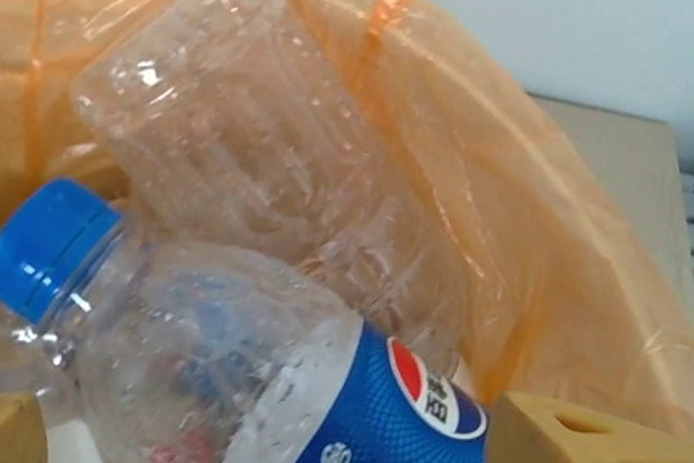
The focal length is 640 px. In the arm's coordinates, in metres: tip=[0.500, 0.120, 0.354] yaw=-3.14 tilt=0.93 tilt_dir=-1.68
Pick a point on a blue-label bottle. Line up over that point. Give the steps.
Blue-label bottle: pixel (299, 423)
Spot straight below the gripper: (247, 438)
Gap right in the picture: about 0.009 m
Gap up in the picture: about 0.002 m
Picture right, in the arm's axes = (cos(yaw), sin(yaw)) = (cos(-3.14), sin(-3.14)) = (-1.000, -0.002)
Picture up, in the arm's axes = (-sin(yaw), cos(yaw)) = (0.002, -1.000)
Move = gap right * picture right + gap up * picture up = 0.009 * (-1.000, -0.002) + 0.002 * (0.002, -1.000) = (-0.009, -0.002) m
New position = tip + move = (0.500, 0.120) + (-0.009, -0.002) = (0.491, 0.118) m
Distance to move = sqrt((-0.009)^2 + (-0.002)^2) = 0.009 m
Lined up to begin with (within 0.02 m)? 0.009 < 0.02, so yes
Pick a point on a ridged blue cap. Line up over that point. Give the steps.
Ridged blue cap: pixel (49, 249)
Spot straight below the gripper: (247, 438)
Gap right in the picture: about -0.041 m
Gap up in the picture: about 0.035 m
Picture right, in the arm's axes = (cos(yaw), sin(yaw)) = (cos(-3.14), sin(-3.14)) = (-1.000, -0.002)
Picture up, in the arm's axes = (-sin(yaw), cos(yaw)) = (0.002, -1.000)
Move = gap right * picture right + gap up * picture up = -0.041 * (-1.000, -0.002) + 0.035 * (0.002, -1.000) = (0.041, -0.035) m
New position = tip + move = (0.500, 0.120) + (0.041, -0.035) = (0.541, 0.085) m
Distance to move = sqrt(0.041^2 + (-0.035)^2) = 0.054 m
Lined up to begin with (within 0.02 m)? 0.054 >= 0.02, so no
